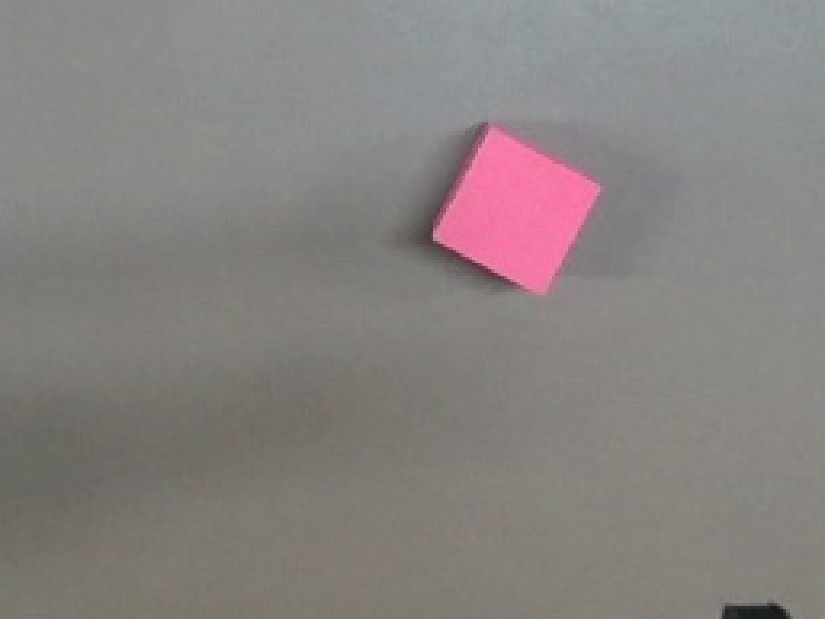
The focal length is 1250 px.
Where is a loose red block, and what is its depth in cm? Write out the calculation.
Position in the image: (518, 210)
Endpoints: (457, 180), (577, 243)
Apparent size = sqrt((577 - 457)^2 + (243 - 180)^2) = 136 px
True size ≈ 6.3 cm
Depth = focal length * true size / apparent size = 1250 * 6.3 / 136 = 57.9 cm
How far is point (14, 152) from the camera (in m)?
0.637
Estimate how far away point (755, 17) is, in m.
0.632
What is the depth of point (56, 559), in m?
0.659
